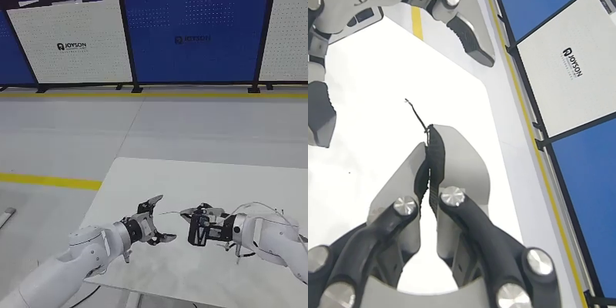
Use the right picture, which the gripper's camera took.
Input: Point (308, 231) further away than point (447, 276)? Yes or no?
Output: no
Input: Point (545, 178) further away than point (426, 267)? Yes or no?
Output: yes
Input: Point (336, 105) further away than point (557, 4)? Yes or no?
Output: no
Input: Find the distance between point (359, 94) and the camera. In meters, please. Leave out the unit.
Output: 0.323
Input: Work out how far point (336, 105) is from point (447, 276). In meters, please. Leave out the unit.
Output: 0.287
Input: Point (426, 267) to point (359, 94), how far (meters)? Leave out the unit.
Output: 0.266
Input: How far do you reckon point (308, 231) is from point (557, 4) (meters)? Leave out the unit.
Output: 3.352
